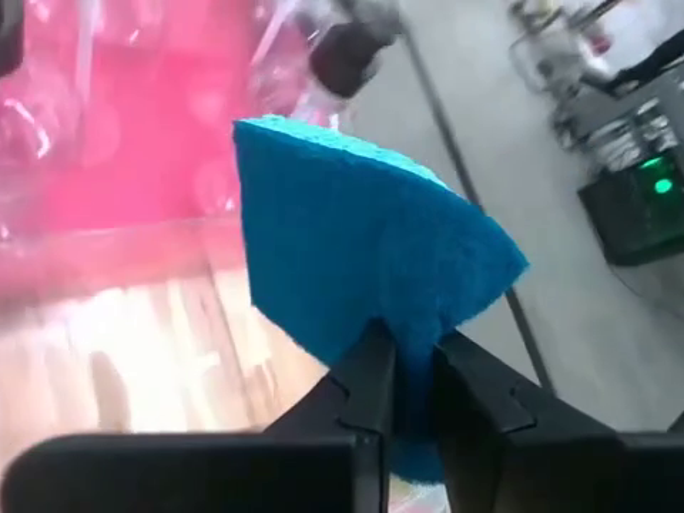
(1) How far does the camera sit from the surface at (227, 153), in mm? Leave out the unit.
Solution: 361
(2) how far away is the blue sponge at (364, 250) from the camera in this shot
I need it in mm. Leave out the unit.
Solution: 101
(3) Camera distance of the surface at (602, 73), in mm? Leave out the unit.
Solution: 2897
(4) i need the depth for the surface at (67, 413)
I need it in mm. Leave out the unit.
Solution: 260
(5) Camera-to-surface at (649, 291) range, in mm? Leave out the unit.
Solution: 2620
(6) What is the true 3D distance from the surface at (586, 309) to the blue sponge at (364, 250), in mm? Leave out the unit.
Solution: 2459
